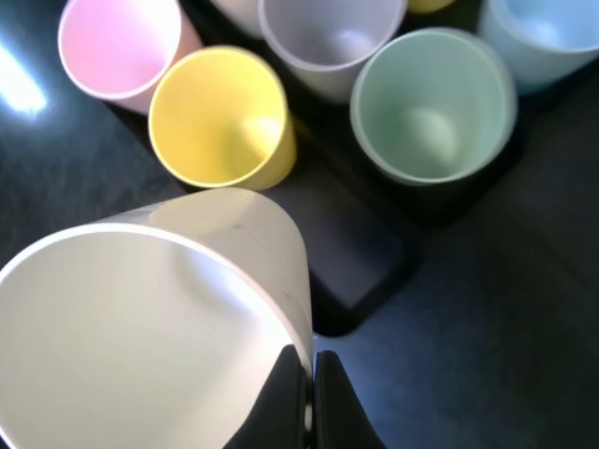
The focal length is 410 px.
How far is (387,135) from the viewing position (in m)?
0.266

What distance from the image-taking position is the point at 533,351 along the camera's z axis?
10.13 inches

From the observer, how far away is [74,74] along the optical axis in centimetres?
22.7

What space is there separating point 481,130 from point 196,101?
16.1 centimetres

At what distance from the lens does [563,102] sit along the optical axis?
262mm

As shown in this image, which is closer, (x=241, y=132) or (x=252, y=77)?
(x=252, y=77)

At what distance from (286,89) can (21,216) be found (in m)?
0.235

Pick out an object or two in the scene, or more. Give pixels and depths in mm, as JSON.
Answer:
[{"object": "white cup", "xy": [135, 337], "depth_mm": 127}, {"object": "green cup", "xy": [434, 106], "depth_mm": 257}]

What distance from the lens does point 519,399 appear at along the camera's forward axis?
25.7cm

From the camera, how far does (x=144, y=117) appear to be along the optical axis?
31.8 cm

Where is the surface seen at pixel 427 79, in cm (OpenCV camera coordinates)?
(7.2, -8.2, 22.9)

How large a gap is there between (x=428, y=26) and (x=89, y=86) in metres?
0.222

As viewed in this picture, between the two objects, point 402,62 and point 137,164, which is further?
point 137,164

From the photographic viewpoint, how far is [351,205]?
11.16 inches

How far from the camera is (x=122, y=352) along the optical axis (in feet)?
0.399

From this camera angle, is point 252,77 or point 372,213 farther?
point 372,213

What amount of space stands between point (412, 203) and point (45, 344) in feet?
0.747

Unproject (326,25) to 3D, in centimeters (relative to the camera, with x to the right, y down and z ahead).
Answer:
(1.8, -13.3, 27.3)
